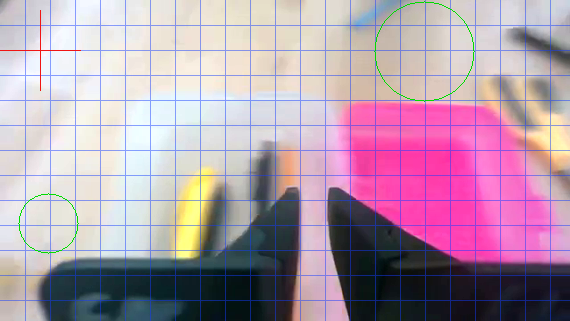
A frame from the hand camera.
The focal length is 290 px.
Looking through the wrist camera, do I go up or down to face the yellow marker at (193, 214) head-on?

down

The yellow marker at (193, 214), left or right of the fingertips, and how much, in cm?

6.5 cm to the left

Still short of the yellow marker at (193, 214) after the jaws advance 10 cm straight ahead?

no

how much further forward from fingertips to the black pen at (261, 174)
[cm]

roughly 8.4 cm

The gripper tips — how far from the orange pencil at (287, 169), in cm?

roughly 9.5 cm

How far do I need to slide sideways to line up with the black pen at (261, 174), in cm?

2.6 cm to the left

